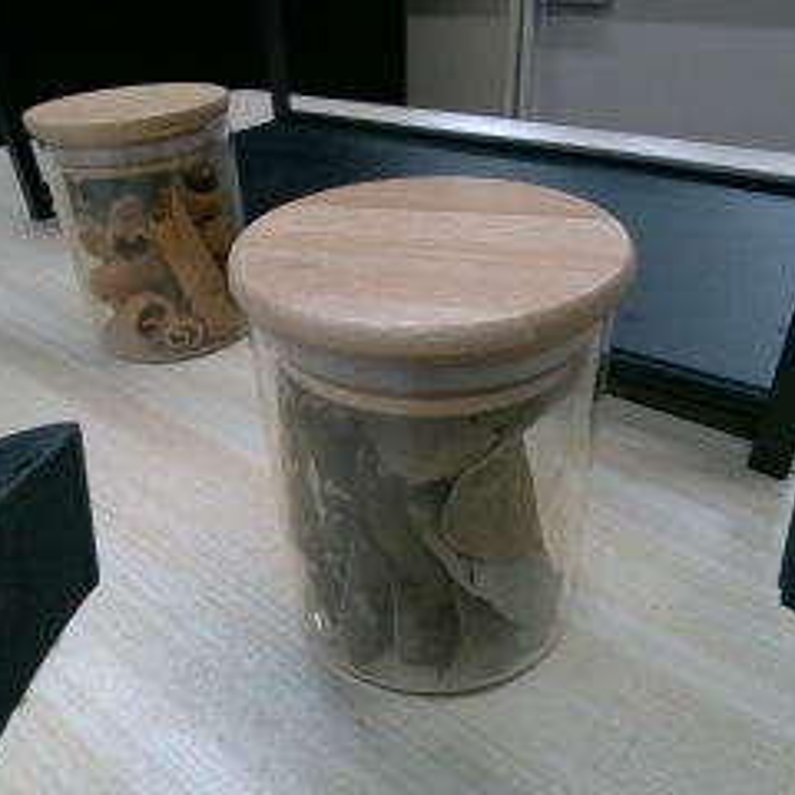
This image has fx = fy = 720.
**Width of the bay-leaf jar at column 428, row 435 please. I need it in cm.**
Just about 5.7 cm.

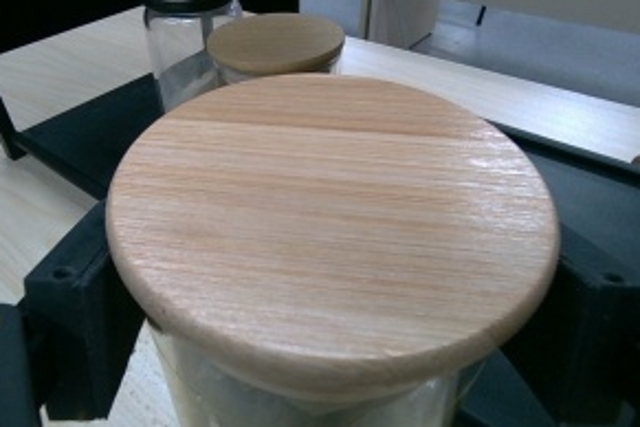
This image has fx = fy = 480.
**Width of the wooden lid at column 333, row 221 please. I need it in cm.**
Just about 6.3 cm.

